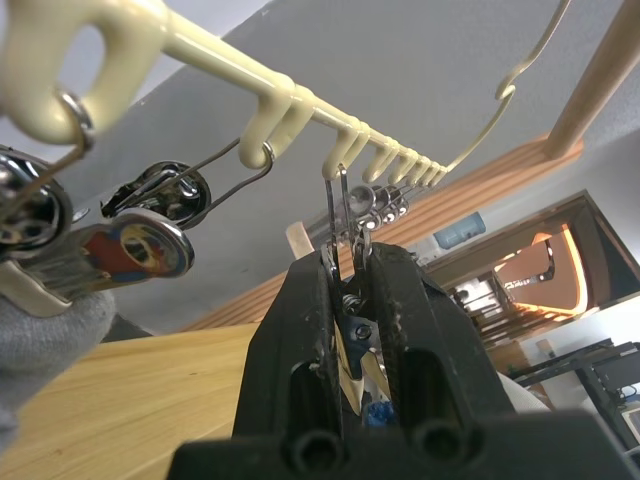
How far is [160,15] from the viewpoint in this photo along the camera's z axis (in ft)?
0.226

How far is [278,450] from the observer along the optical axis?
1.93 inches

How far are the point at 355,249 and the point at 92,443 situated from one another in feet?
0.929

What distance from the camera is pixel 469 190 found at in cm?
47.1

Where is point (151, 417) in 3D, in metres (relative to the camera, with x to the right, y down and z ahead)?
(-0.141, 0.151, 0.333)

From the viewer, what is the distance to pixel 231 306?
59.5 cm

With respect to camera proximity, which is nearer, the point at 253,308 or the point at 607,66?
the point at 607,66

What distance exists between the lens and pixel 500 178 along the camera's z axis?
0.457 m

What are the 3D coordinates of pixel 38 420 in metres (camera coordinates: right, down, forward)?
(-0.184, 0.120, 0.258)

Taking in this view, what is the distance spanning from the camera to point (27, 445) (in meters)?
0.248

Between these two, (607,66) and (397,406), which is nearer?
(397,406)

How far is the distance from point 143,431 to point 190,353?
10.2cm

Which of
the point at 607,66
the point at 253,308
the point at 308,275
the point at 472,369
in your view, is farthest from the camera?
the point at 253,308

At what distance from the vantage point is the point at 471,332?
67 millimetres

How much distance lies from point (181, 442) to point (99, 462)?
81 mm

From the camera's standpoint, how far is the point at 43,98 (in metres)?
0.068

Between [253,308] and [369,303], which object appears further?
[253,308]

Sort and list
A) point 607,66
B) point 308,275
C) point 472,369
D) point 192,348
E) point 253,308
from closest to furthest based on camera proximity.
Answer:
point 472,369 < point 308,275 < point 607,66 < point 192,348 < point 253,308

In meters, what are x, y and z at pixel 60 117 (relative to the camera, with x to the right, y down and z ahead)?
(-0.047, -0.022, 0.071)

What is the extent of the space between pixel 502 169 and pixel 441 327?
1.442 ft

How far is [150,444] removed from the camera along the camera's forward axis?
0.322 m

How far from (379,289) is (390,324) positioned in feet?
0.037

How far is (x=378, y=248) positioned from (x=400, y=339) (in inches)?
1.40
